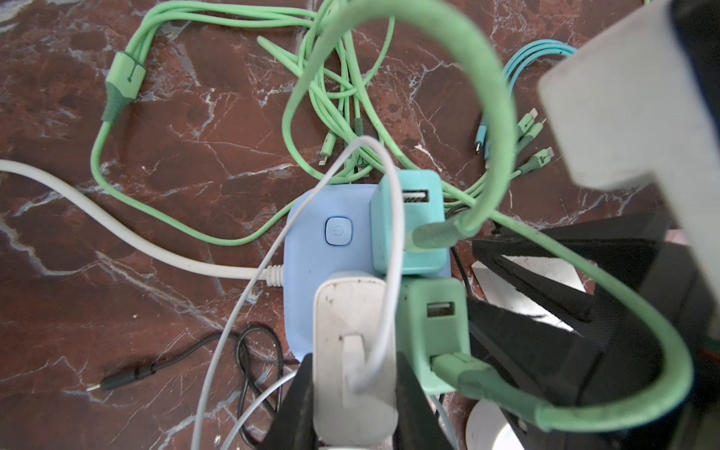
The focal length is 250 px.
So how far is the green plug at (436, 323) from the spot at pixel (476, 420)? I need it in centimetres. Approximately 11.6 centimetres.
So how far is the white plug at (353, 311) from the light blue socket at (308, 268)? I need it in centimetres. Approximately 6.0 centimetres.
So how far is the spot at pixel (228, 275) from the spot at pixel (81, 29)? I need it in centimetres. Approximately 17.8 centimetres.
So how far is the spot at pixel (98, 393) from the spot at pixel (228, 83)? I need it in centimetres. Approximately 19.1 centimetres.
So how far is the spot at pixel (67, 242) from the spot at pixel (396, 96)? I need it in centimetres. Approximately 22.8 centimetres.
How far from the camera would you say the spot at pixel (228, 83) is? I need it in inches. Approximately 6.8 inches.
